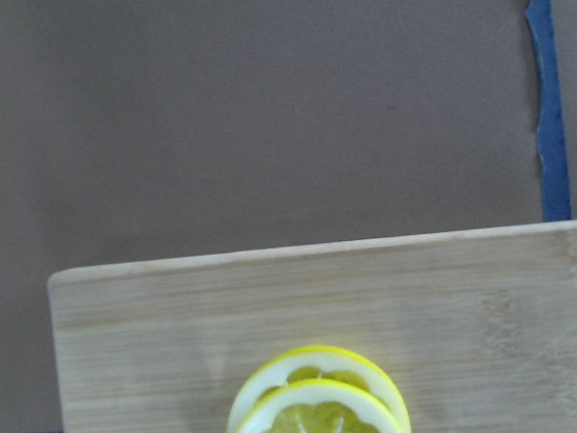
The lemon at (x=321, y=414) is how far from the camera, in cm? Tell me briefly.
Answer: Estimated at 12.5 centimeters.
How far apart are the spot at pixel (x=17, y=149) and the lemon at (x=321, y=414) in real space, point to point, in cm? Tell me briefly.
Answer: Straight line: 15.2 centimeters.
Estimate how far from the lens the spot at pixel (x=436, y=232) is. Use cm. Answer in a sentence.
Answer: It's about 16.8 centimeters away.
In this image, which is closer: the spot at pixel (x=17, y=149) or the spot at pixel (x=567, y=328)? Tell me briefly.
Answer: The spot at pixel (x=567, y=328).
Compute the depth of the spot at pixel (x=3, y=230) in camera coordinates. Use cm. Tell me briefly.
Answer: Maybe 18.2 centimeters.
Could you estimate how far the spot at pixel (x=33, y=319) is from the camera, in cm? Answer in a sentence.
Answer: I'd estimate 18.2 centimeters.
